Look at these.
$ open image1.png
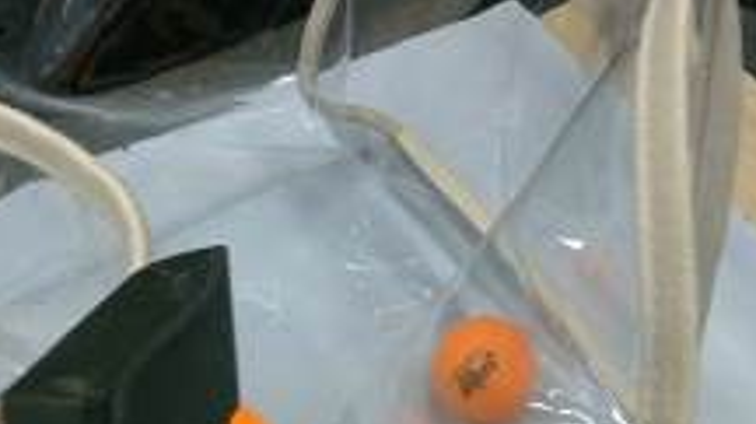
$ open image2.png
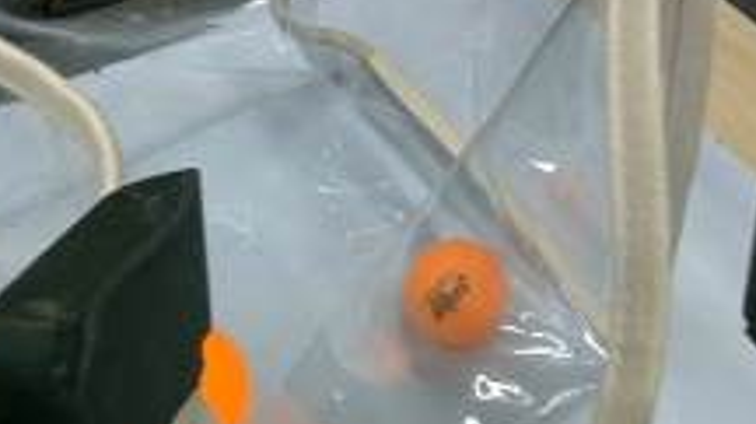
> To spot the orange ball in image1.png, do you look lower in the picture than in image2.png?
Yes.
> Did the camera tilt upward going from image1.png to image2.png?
No.
